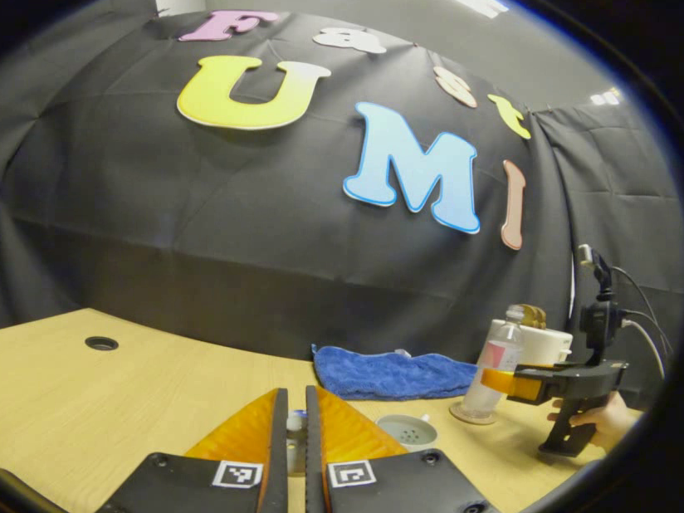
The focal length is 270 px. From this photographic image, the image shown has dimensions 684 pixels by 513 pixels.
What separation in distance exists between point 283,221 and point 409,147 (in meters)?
0.383

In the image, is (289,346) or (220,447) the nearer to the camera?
(220,447)

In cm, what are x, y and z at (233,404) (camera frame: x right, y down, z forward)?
(-12.1, 19.9, 24.7)

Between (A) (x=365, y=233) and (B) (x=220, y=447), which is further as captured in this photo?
(A) (x=365, y=233)

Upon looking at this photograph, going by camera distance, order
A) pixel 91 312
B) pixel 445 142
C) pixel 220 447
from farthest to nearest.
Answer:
1. pixel 445 142
2. pixel 91 312
3. pixel 220 447

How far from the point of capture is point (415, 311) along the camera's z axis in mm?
580

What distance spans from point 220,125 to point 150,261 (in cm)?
33.6

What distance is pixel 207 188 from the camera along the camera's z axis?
17.29 inches

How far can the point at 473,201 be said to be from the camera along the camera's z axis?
0.643 metres

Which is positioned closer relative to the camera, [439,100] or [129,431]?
[129,431]

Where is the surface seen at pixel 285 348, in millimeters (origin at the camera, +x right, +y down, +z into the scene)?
(-110, 209, 494)

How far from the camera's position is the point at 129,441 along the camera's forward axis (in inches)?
4.33

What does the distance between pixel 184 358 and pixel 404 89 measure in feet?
3.056

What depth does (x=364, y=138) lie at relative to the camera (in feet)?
1.844

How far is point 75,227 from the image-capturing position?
331mm

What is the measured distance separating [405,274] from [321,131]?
0.398m

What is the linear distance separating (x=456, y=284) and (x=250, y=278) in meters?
0.484

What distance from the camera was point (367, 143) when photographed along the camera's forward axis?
56.2cm

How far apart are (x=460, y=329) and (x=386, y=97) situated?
28.40 inches

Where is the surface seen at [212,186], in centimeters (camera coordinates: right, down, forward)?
(-23.9, -15.6, 44.2)

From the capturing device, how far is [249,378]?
1.126ft

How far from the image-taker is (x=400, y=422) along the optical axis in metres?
0.194

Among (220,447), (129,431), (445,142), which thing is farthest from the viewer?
(445,142)
